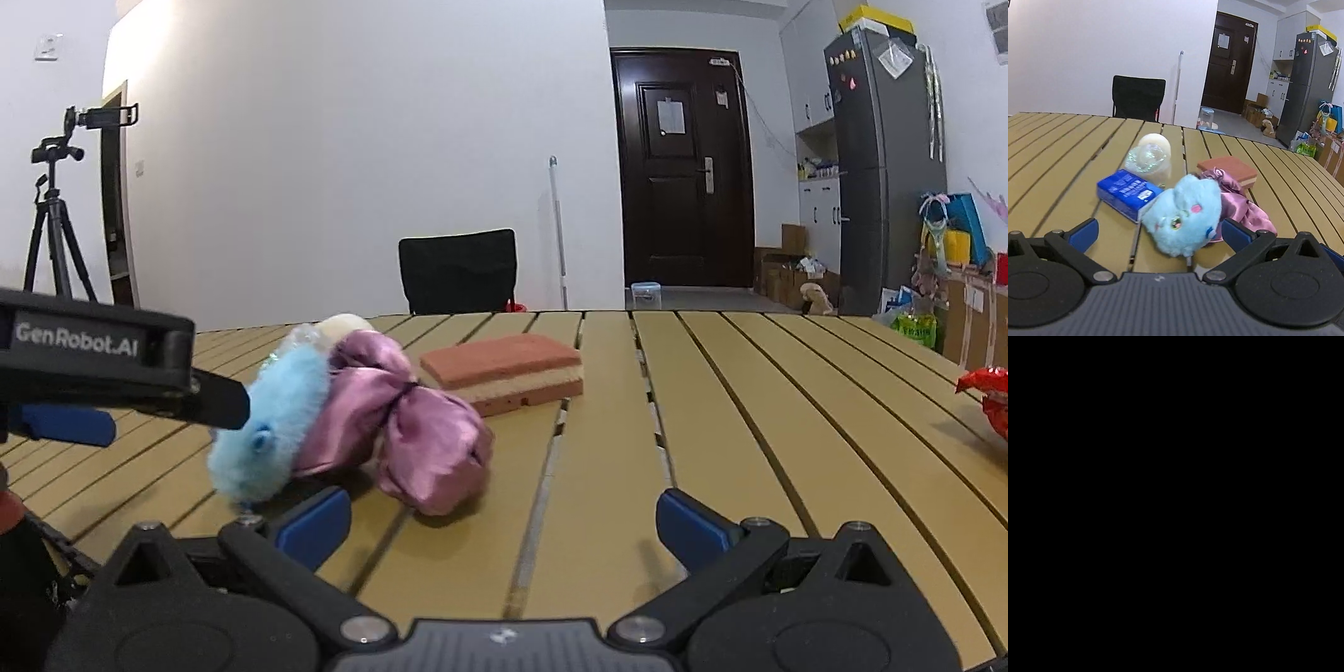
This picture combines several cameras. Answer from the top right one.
Find the distance between the slatted table at (1032, 159) and the blue packet at (1127, 193). Answer in a sentence. Answer: They're about 231 mm apart.
For this image, is the camera closer to the spot at pixel (1292, 40) or not, when compared with the spot at pixel (1162, 83)? True or false? Answer: false
Find the depth of the slatted table at (1032, 159). Tell me briefly. Answer: About 295 mm from the camera.
